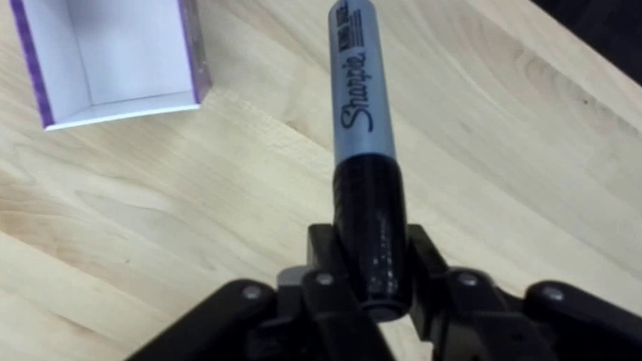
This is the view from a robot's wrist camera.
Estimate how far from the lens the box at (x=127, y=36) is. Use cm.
Somewhere near 31.4 centimetres.

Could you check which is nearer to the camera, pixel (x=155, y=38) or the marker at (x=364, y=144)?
Should be the marker at (x=364, y=144).

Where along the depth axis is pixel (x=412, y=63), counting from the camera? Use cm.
Roughly 34.7 centimetres.

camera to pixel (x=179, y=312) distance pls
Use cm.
37.3 centimetres or so.

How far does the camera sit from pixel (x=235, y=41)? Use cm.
I'd estimate 32.7 centimetres.

